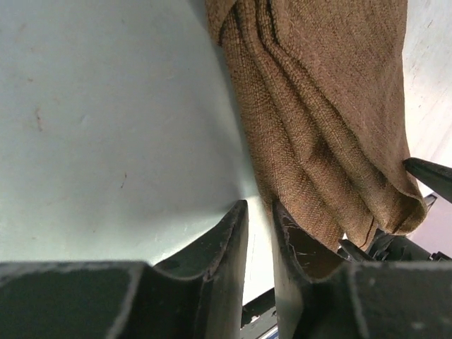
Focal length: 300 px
What's the distance between the gripper's fingertips and the cloth seen at [313, 49]?
a: 0.044 meters
b: 0.025 meters
c: 0.078 meters
c
